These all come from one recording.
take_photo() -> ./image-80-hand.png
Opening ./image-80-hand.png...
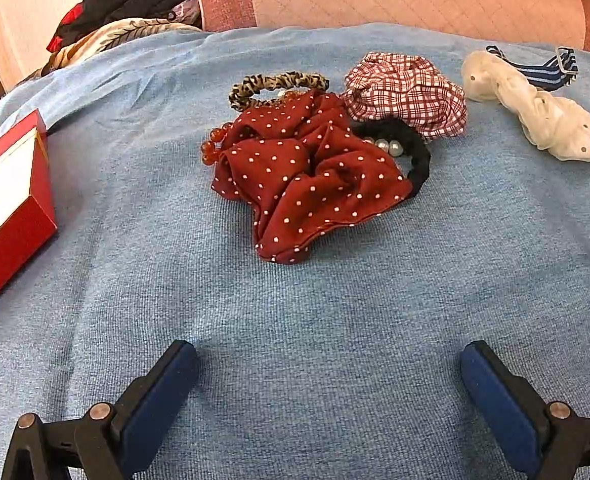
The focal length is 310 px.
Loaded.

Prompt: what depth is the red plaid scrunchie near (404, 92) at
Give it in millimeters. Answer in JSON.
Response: {"answer_mm": 150}

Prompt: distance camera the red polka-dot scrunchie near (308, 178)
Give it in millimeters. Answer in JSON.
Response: {"answer_mm": 114}

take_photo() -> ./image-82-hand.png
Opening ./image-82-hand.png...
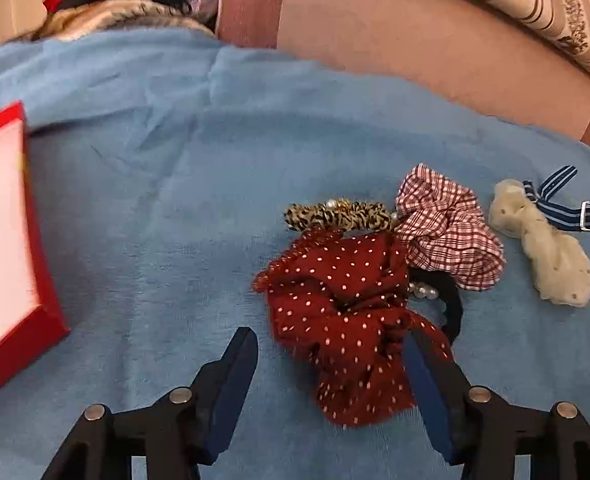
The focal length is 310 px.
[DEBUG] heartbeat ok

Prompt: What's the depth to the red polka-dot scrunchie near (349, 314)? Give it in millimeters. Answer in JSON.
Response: {"answer_mm": 130}

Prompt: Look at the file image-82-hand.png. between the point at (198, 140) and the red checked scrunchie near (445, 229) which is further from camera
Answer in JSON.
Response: {"answer": "point at (198, 140)"}

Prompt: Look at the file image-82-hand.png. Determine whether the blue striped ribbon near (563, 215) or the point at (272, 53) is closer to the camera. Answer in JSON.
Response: {"answer": "blue striped ribbon near (563, 215)"}

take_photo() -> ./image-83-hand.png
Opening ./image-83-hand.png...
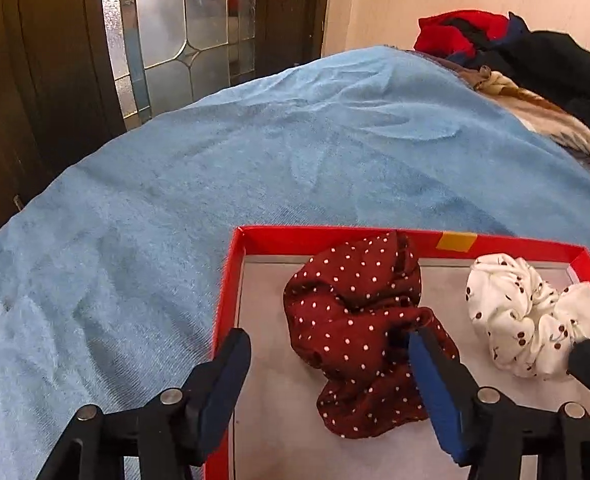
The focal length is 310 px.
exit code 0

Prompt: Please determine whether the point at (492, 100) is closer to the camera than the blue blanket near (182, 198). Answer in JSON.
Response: {"answer": false}

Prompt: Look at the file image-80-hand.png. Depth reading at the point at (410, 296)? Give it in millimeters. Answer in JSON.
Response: {"answer_mm": 111}

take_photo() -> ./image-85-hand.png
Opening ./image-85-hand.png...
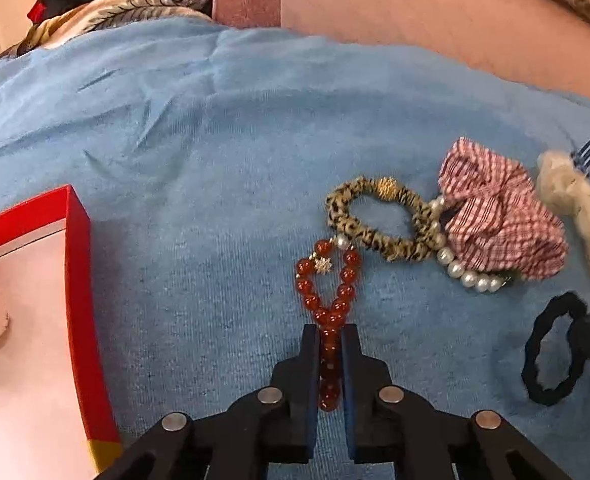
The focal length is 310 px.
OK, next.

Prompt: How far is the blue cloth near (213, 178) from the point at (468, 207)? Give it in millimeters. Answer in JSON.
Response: {"answer_mm": 141}

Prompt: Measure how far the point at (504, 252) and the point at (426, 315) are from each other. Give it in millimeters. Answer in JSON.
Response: {"answer_mm": 52}

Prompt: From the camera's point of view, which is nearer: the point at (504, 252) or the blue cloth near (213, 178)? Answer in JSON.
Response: {"answer": "point at (504, 252)"}

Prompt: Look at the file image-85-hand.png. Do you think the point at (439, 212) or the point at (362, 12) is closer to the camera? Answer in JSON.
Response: {"answer": "point at (439, 212)"}

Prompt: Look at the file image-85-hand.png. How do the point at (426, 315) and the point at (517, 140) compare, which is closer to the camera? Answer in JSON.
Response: {"answer": "point at (426, 315)"}

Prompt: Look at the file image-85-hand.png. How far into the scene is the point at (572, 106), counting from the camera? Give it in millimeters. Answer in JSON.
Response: {"answer_mm": 320}

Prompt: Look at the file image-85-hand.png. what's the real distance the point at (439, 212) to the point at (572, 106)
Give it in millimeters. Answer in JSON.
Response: {"answer_mm": 452}

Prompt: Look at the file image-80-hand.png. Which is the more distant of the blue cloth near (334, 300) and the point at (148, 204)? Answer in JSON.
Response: {"answer": "point at (148, 204)"}

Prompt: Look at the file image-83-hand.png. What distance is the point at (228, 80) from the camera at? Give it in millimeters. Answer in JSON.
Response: {"answer_mm": 698}

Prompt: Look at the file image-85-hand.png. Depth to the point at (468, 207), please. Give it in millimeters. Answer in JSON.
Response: {"answer_mm": 141}

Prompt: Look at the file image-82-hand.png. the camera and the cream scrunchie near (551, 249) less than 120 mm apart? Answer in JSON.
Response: {"answer": false}

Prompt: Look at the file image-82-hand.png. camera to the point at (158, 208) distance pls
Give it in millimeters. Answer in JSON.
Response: {"answer_mm": 182}

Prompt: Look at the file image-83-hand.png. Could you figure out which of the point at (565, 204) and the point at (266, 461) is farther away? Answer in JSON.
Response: {"answer": "point at (565, 204)"}

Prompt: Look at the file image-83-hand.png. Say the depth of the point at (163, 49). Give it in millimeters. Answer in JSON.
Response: {"answer_mm": 529}

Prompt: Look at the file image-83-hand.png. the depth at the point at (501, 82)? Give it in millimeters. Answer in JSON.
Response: {"answer_mm": 354}

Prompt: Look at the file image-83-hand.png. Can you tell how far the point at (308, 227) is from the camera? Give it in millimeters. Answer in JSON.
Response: {"answer_mm": 164}

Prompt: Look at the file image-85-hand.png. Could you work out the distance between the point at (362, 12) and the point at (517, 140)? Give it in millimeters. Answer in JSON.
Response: {"answer_mm": 263}

